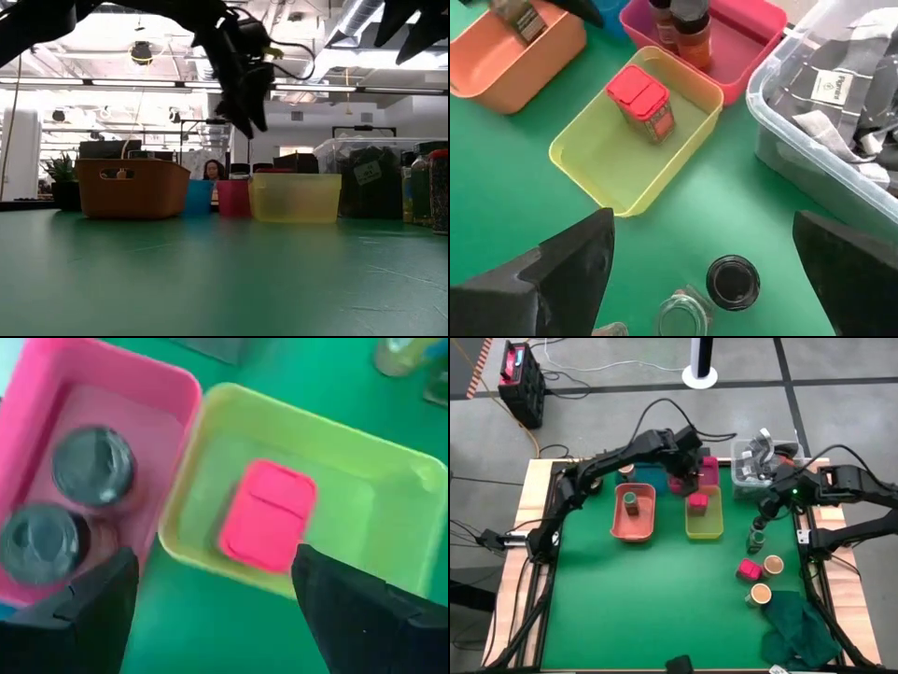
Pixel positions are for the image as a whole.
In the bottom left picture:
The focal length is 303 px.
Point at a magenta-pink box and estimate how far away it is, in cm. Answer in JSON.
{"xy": [267, 515], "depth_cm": 18.7}
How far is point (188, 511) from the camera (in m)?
0.27
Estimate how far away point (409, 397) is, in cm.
29.0
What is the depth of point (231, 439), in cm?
27.4
